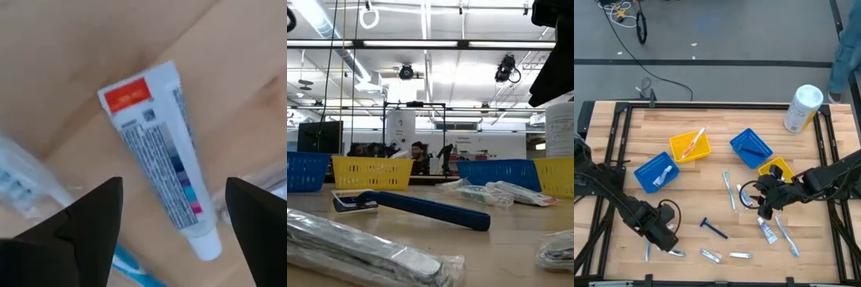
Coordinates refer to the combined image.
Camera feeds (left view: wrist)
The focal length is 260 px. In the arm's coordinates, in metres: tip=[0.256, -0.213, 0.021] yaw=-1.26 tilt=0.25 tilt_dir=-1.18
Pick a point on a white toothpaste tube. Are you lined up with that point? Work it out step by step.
White toothpaste tube: pixel (163, 172)
Going straight down, the gripper lands at: (166, 176)
Error right in the image ≈ -0.002 m
Error up in the image ≈ 0.002 m
Image right, in the arm's axes = (cos(yaw), sin(yaw)) = (cos(-1.26), sin(-1.26)) = (0.306, -0.952)
Image up, in the arm's axes = (-sin(yaw), cos(yaw)) = (0.952, 0.306)
Move = error right * image right + error up * image up = -0.002 * (0.306, -0.952) + 0.002 * (0.952, 0.306) = (0.001, 0.003) m
Target = tip + move = (0.256, -0.213) + (0.001, 0.003) = (0.257, -0.210) m
Distance to move = sqrt(0.001^2 + 0.003^2) = 0.003 m
Lined up (within 0.02 m)? 0.003 < 0.02, so yes
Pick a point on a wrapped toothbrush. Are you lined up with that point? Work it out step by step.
Wrapped toothbrush: pixel (0, 172)
Going straight down, the gripper lands at: (166, 176)
Error right in the image ≈ -0.073 m
Error up in the image ≈ 0.007 m
Image right, in the arm's axes = (cos(yaw), sin(yaw)) = (cos(-1.26), sin(-1.26)) = (0.306, -0.952)
Image up, in the arm's axes = (-sin(yaw), cos(yaw)) = (0.952, 0.306)
Move = error right * image right + error up * image up = -0.073 * (0.306, -0.952) + 0.007 * (0.952, 0.306) = (-0.016, 0.072) m
Target = tip + move = (0.256, -0.213) + (-0.016, 0.072) = (0.240, -0.141) m
Distance to move = sqrt((-0.016)^2 + 0.072^2) = 0.074 m
Lined up (within 0.02 m)? 0.074 >= 0.02, so no
